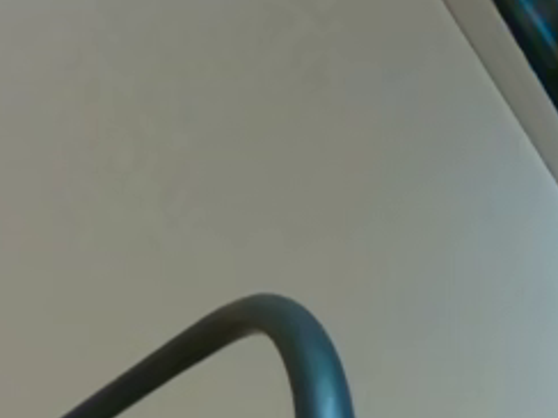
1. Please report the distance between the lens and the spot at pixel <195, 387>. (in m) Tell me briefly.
Seen from the camera, the spot at pixel <195, 387> lies at a depth of 0.565 metres.
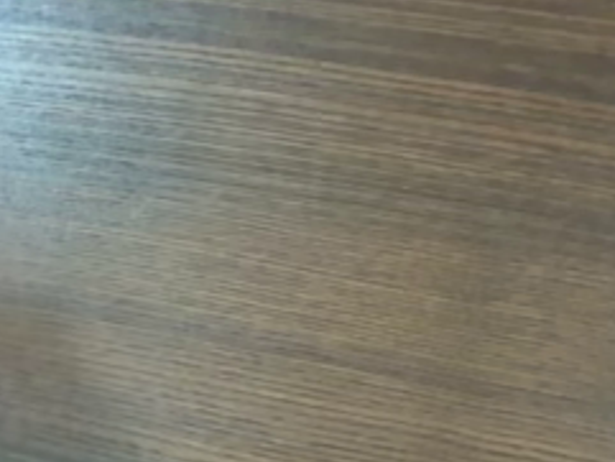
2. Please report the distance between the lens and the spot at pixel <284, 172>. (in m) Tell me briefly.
Seen from the camera, the spot at pixel <284, 172> lies at a depth of 0.277 metres.
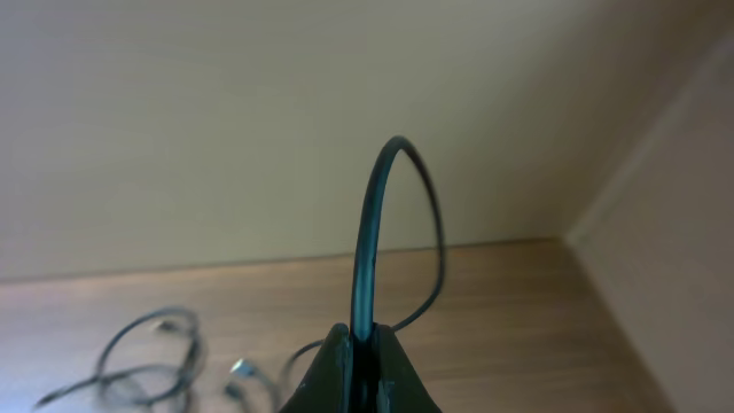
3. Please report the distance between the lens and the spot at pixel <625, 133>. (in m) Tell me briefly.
Seen from the camera, the spot at pixel <625, 133> lies at a depth of 0.604 metres.
